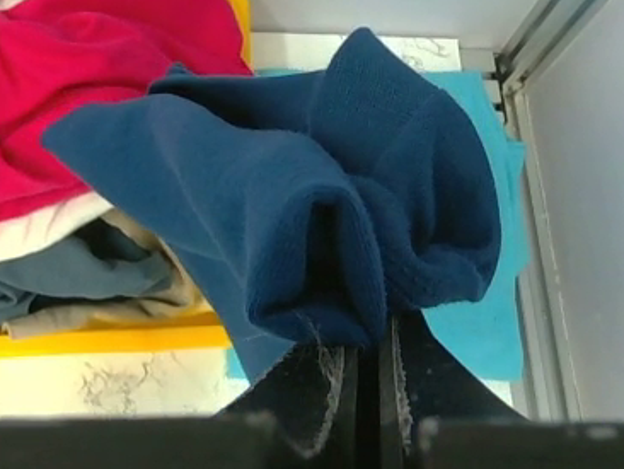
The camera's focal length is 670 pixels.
Q1. Say which is nearer to the lens: the navy tee at pixel x=290, y=195 or the surface at x=410, y=41. Reply in plain English.
A1. The closer one is the navy tee at pixel x=290, y=195.

Q2. How far into the scene is the surface at x=203, y=183, counting from the camera in cm? Reply in plain English.
A2. Somewhere near 13.9 centimetres.

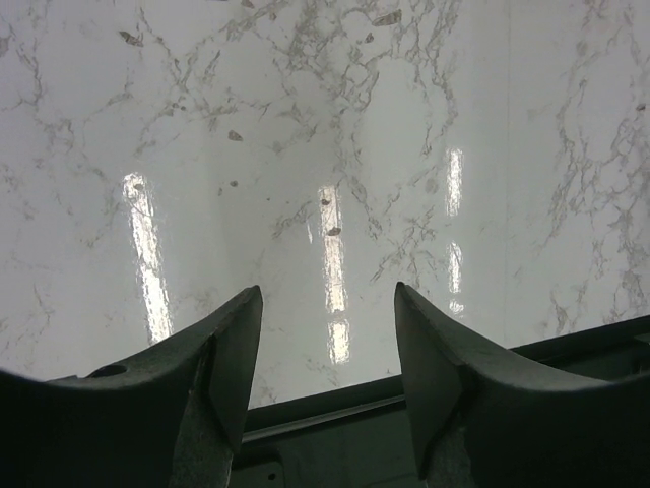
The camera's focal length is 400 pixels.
Q3. Say which is nearer to the lens: the marble table at pixel x=305, y=131 or the surface at x=609, y=181. Reply in plain English.
A3. The closer one is the marble table at pixel x=305, y=131.

Q4. How far into the scene is the surface at x=460, y=283, counting from the camera in cm? Reply in plain English.
A4. Somewhere near 36.4 centimetres.

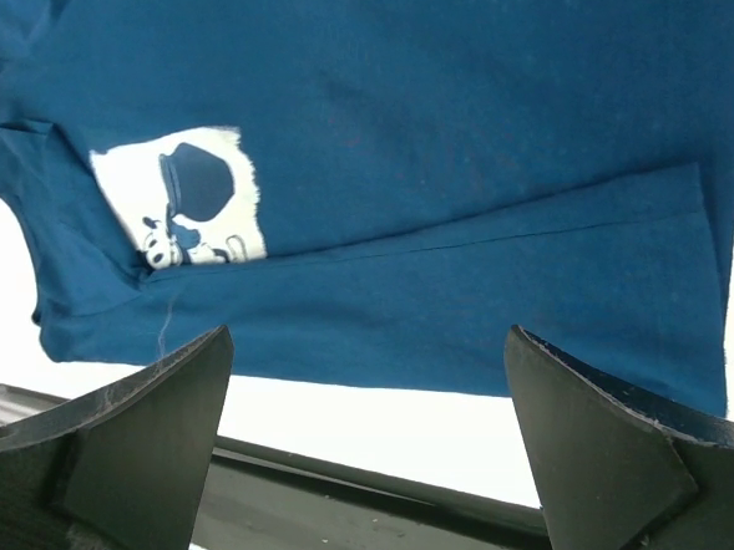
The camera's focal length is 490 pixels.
Q5. Say which is nearer to the lens: the surface at x=477, y=59 or the surface at x=133, y=130. Reply in plain English.
A5. The closer one is the surface at x=477, y=59.

Q6. How far into the scene is the navy t-shirt at pixel x=475, y=122, counting from the camera in cm? Reply in plain English.
A6. Somewhere near 24.1 centimetres.

